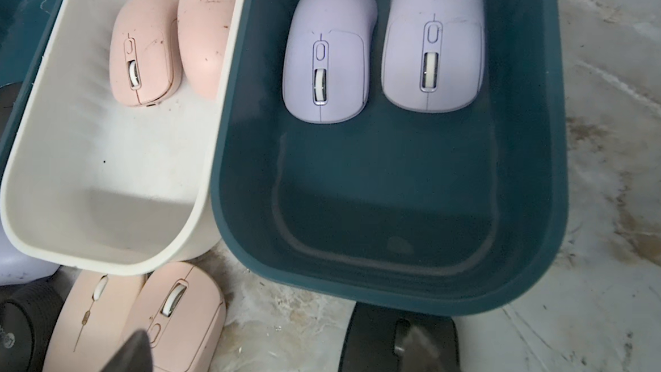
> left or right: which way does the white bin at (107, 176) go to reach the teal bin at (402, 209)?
right
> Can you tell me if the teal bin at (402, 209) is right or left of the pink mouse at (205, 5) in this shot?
right
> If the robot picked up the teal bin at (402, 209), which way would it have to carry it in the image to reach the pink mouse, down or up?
up
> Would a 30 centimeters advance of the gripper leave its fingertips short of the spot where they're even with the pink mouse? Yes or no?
no
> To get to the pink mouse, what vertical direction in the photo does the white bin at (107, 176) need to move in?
up
